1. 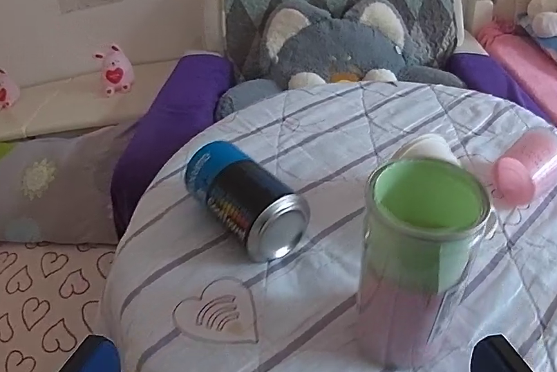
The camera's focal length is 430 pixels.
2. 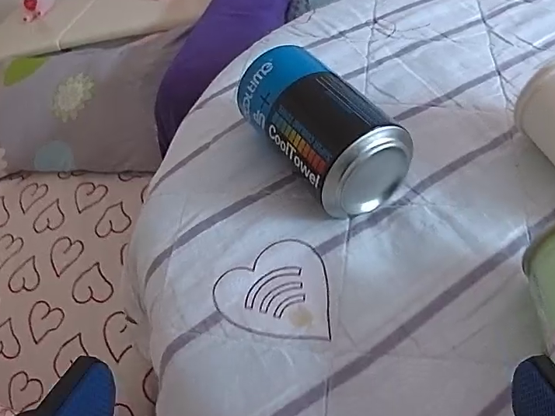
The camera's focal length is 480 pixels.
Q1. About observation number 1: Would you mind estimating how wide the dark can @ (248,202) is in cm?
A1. 6.0 cm or so.

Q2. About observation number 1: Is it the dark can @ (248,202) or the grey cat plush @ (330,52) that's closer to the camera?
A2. Pretty sure it's the dark can.

